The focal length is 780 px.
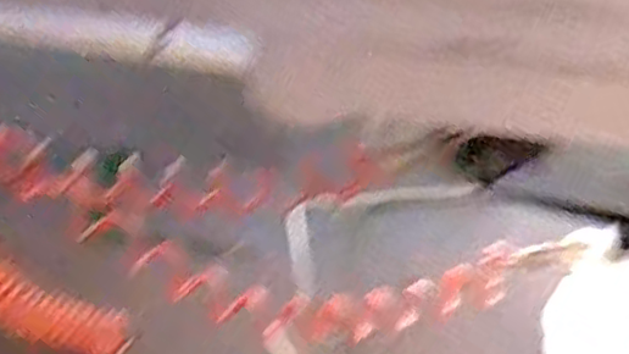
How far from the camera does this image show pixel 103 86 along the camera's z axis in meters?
0.99

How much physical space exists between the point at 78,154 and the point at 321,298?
482 millimetres

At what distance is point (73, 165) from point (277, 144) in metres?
0.30

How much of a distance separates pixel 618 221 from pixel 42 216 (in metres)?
0.87

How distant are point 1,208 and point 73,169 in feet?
0.36

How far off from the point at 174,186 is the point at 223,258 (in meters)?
0.17

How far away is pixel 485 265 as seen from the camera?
4.295 ft

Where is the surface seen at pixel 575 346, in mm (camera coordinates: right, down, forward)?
(452, 295, 1386)

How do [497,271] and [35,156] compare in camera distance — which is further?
[497,271]

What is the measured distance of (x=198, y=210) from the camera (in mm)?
1180

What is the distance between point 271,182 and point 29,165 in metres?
0.36

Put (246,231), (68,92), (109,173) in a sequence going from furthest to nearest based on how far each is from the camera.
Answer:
1. (246,231)
2. (109,173)
3. (68,92)

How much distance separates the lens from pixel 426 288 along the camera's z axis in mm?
1319

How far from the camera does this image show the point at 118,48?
92.2 centimetres

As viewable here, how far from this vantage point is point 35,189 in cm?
104.7

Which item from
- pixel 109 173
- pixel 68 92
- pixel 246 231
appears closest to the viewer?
pixel 68 92

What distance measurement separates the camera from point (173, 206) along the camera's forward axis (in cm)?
116.1

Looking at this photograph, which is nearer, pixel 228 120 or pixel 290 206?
pixel 228 120

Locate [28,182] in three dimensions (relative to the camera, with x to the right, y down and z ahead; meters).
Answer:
(-0.387, 0.007, 1.032)

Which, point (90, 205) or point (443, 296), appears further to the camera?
point (443, 296)

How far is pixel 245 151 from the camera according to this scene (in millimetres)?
1170

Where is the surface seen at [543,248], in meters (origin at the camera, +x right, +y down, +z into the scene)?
(0.365, 0.116, 1.282)

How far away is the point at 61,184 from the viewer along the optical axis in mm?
1069
